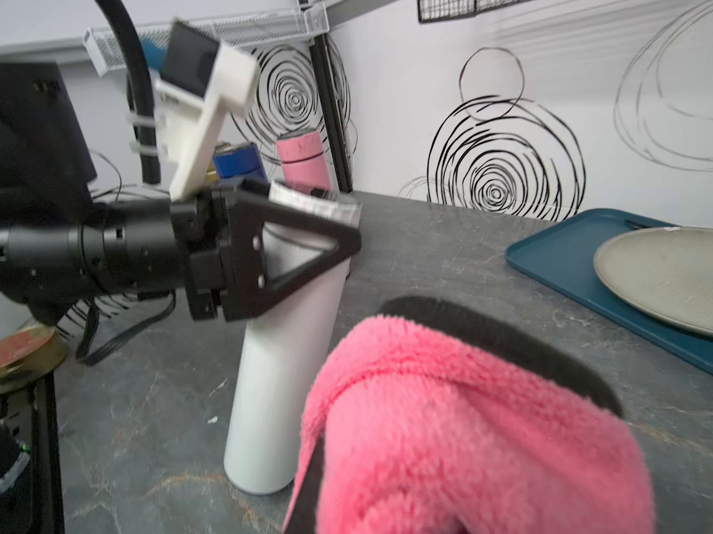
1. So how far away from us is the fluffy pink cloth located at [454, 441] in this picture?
Roughly 0.056 m.
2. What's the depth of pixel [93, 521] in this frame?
Roughly 0.293 m.
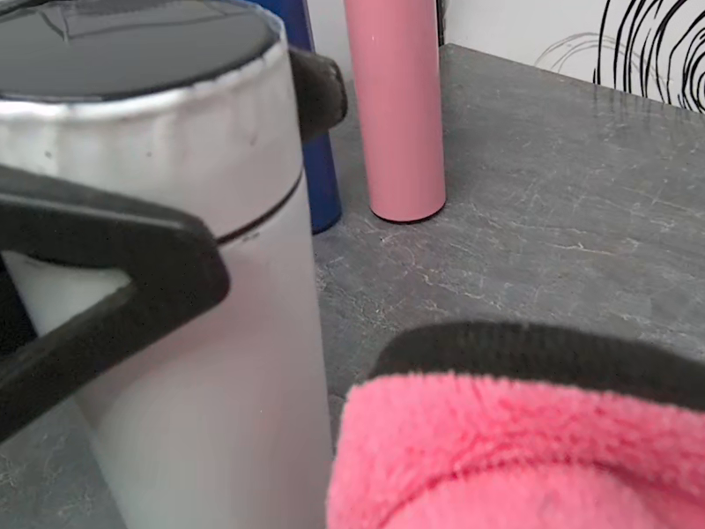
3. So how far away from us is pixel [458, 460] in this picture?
Roughly 0.067 m.
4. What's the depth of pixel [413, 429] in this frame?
Roughly 0.069 m.
